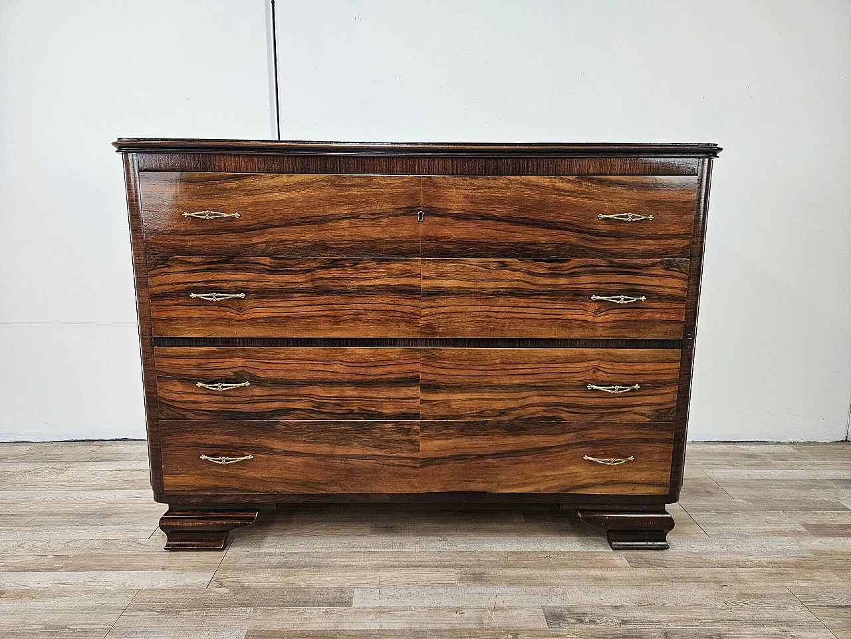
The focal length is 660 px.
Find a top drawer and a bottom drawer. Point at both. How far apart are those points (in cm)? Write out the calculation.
Top drawer: at (399, 210), depth ~ 140.1 cm
Bottom drawer: at (411, 459), depth ~ 149.6 cm
Offset in the image plane ~ 54.7 cm
Depth offset = 149.6 - 140.1 = 9.5 cm
Total distance = sqrt(offset in the image plane**2 + depth offset**2) = sqrt(54.7**2 + 9.5**2) = 55.5 cm
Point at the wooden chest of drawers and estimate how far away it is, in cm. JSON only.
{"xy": [417, 326], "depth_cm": 144.2}
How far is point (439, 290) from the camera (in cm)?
143.1
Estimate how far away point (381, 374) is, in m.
1.459
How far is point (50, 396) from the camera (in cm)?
211.4
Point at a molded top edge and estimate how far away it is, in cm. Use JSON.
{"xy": [419, 150], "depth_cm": 137.7}
